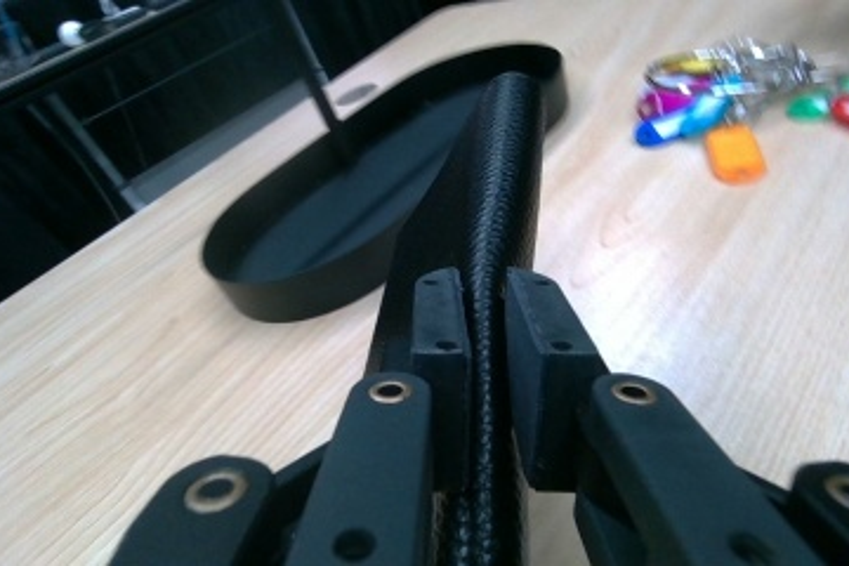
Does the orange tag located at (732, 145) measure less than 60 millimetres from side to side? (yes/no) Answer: Yes.
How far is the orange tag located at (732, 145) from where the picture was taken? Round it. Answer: Its depth is about 26 centimetres.
